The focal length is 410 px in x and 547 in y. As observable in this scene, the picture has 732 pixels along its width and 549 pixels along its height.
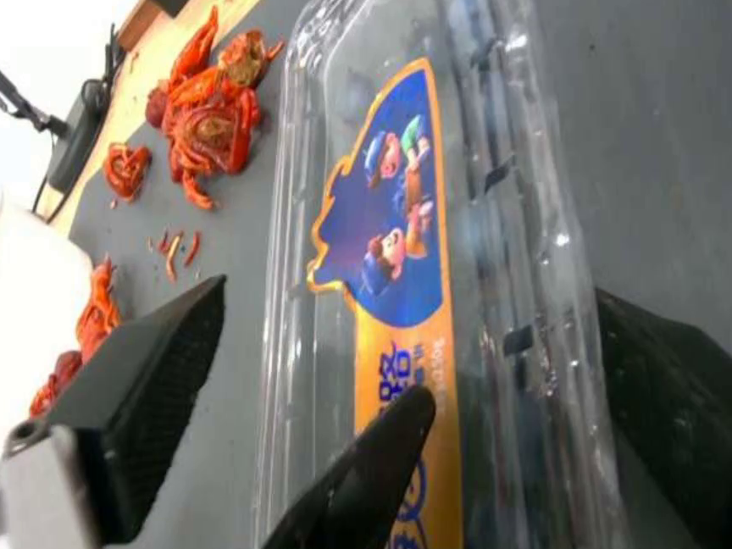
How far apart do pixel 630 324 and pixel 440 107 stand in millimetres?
99

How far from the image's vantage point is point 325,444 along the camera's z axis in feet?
0.555

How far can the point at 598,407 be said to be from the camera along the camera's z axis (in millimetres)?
106

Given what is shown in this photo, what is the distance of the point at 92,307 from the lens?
0.314 metres

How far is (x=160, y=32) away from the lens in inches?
20.27

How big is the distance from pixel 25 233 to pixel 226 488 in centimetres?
28.8

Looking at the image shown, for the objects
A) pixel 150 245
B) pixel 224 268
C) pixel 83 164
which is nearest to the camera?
pixel 224 268

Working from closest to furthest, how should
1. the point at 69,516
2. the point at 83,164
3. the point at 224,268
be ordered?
1. the point at 69,516
2. the point at 224,268
3. the point at 83,164

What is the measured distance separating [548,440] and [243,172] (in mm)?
225

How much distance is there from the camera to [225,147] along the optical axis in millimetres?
276

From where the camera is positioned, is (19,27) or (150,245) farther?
(19,27)

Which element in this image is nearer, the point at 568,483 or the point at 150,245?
the point at 568,483

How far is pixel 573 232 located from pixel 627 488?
2.19 inches

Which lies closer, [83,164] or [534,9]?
[534,9]

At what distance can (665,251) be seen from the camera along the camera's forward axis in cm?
11.3

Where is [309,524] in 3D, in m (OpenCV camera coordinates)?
(-0.011, 0.036, 0.079)

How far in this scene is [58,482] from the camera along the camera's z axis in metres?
0.065

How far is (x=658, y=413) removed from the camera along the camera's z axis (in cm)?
8.7

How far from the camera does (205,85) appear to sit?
0.991ft

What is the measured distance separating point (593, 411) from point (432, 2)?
15.3 cm

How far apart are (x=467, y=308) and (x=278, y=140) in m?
0.168

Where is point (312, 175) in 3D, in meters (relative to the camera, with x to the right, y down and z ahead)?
(-0.028, -0.039, 0.217)

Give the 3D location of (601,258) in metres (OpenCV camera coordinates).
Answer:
(0.070, -0.004, 0.123)
